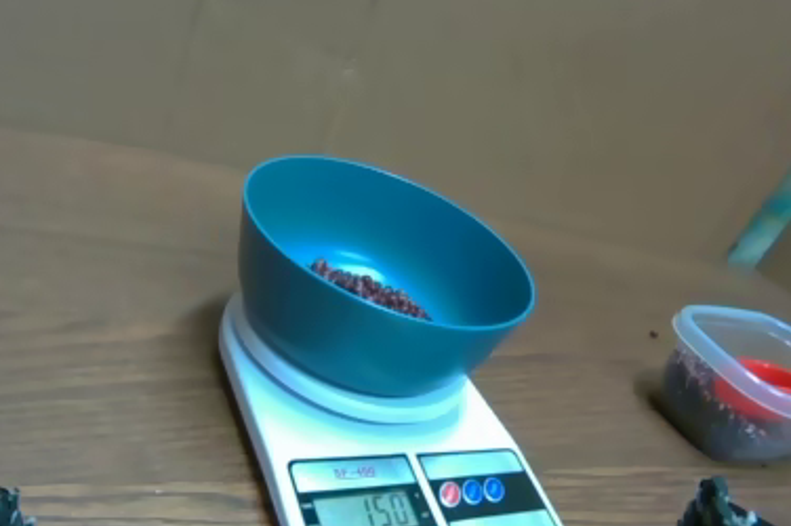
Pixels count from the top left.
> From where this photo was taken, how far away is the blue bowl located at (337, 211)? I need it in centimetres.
About 44 centimetres.
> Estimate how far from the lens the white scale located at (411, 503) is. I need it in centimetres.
33 centimetres or so.
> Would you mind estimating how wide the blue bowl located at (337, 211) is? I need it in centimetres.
Just about 14 centimetres.
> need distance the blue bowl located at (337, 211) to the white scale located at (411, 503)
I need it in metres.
roughly 0.19 metres
